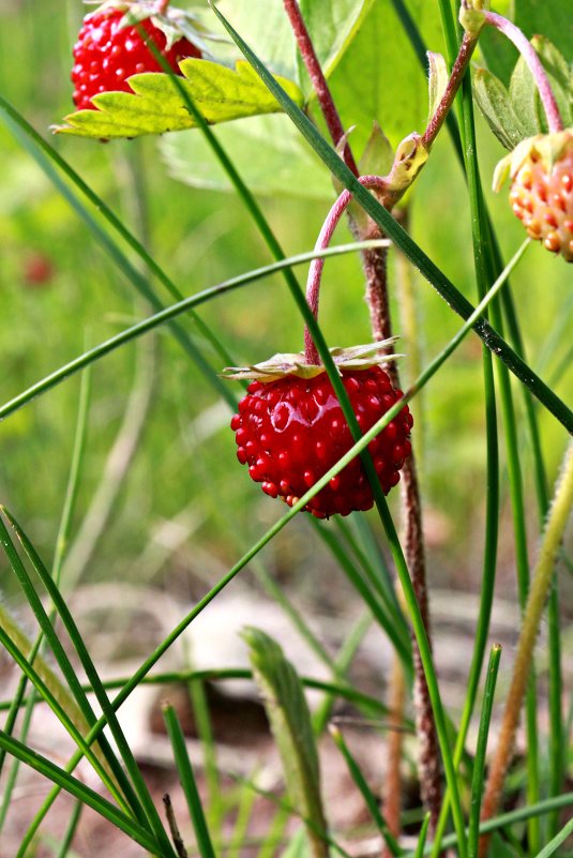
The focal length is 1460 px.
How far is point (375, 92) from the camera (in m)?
0.121
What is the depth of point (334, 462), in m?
0.094
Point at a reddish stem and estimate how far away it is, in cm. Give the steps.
Location: (319, 264)
Opposite edges: (306, 362), (362, 176)
Size in pixels = sqrt((362 - 306)**2 + (362 - 176)**2) = 194 px
True size ~ 1.2 cm
Distance = focal length * true size / size in pixels = 1460 * 1.2 / 194 = 9.0 cm
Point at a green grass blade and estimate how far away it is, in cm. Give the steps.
Location: (270, 532)
Opposite edges: (26, 845), (527, 245)
Size in pixels = sqrt((527 - 26)**2 + (845 - 245)**2) = 782 px
True size ~ 4.9 cm
Distance = focal length * true size / size in pixels = 1460 * 4.9 / 782 = 9.1 cm
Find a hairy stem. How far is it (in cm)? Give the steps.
Location: (415, 570)
Opposite edges: (385, 257), (432, 831)
Size in pixels = sqrt((432 - 385)**2 + (831 - 257)**2) = 576 px
True size ~ 4.5 cm
Distance = focal length * true size / size in pixels = 1460 * 4.5 / 576 = 11.4 cm
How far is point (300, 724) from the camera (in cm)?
11.5
